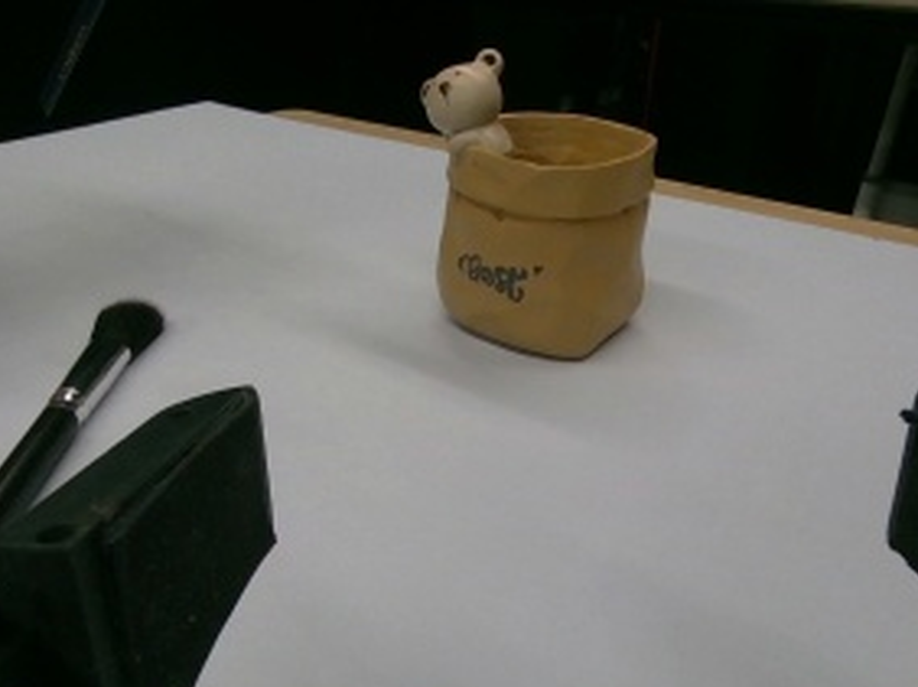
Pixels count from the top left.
Any idea how wide the pot at 545,258 is?
=> 7.6 cm
How far from the camera would you say the pot at 545,258 is?
=> 25.7 cm
How far is the makeup brush at 47,431 from me, looking through this camera?
=> 22.1 cm
Not the pixel distance, the real one: how far is the makeup brush at 47,431 from the pot at 545,258?
=> 17.4 cm
